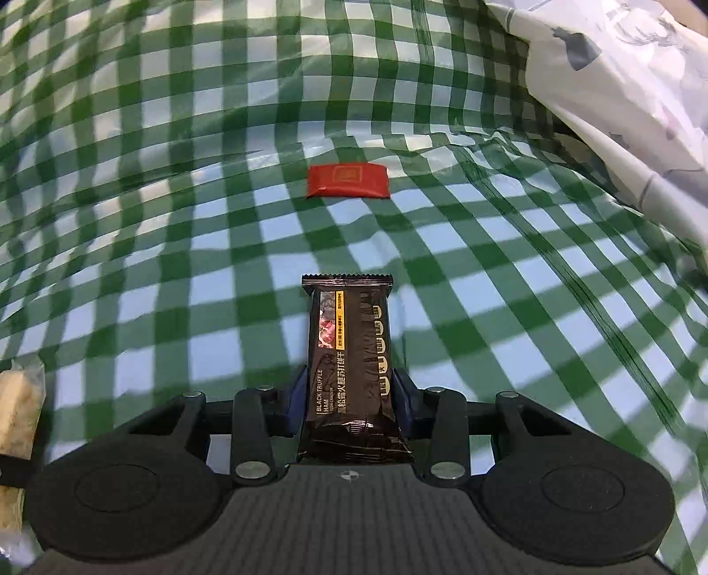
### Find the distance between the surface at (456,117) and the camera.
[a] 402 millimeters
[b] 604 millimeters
a

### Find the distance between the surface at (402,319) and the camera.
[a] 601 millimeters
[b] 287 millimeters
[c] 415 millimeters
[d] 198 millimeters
d

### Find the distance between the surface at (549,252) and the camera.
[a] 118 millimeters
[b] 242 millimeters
b

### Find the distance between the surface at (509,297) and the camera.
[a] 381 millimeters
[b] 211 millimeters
b

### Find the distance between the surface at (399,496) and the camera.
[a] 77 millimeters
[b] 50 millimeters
b

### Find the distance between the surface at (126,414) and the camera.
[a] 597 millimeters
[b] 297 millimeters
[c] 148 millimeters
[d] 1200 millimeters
c

